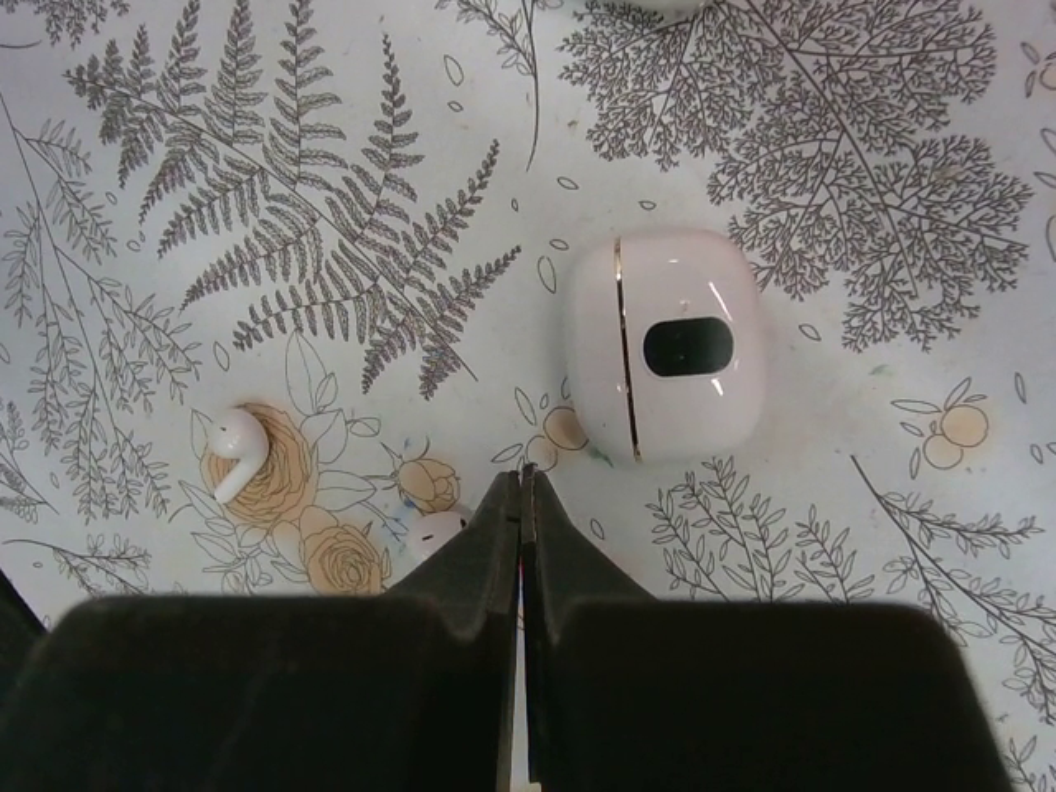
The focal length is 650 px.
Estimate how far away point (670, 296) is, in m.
0.14
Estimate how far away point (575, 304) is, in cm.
15.0
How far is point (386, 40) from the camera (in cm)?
17.4
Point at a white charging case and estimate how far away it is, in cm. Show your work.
Position in the image: (665, 317)
Endpoints: (655, 231), (675, 459)
Size in the image = √((675 − 655)² + (459 − 231)²) = 229 px
Physical size ≈ 5.2 cm
Depth = focal length × physical size / size in the image = 650 × 5.2 / 229 = 14.8 cm
